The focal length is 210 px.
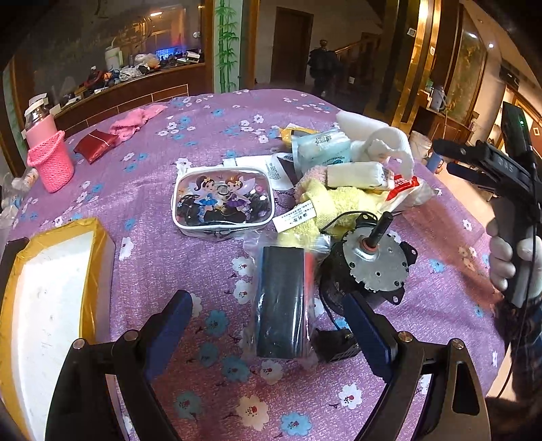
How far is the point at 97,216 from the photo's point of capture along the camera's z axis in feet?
0.662

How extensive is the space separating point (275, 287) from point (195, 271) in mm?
82

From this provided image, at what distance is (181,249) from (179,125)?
32.8cm

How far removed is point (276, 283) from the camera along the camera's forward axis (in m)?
0.129

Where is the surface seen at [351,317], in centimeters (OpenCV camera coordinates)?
(4.2, 4.2, 9.3)

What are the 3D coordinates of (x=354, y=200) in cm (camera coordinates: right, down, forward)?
(7.3, -2.8, 16.1)

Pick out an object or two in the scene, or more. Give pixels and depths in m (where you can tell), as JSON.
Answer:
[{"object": "clear bag", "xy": [281, 299]}, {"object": "yellow fluffy towel", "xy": [339, 204], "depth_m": 0.161}, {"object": "purple flowered cloth", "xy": [210, 112], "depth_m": 0.418}, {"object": "white foam slab", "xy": [356, 120], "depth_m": 0.206}, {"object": "metal motor", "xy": [373, 265], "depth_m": 0.129}, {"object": "rolled white cloth", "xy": [386, 149], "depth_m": 0.169}]

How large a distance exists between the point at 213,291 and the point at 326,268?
0.094 meters

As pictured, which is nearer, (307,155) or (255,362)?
(255,362)

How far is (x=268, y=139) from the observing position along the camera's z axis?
340mm

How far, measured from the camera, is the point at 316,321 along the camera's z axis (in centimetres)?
15.4

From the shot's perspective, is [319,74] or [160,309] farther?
[319,74]

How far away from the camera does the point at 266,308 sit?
0.121m

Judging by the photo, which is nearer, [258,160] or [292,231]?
[292,231]

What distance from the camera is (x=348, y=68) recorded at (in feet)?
7.440

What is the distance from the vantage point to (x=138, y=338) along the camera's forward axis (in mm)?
63

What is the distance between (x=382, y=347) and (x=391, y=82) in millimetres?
2329

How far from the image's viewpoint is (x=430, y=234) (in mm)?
222
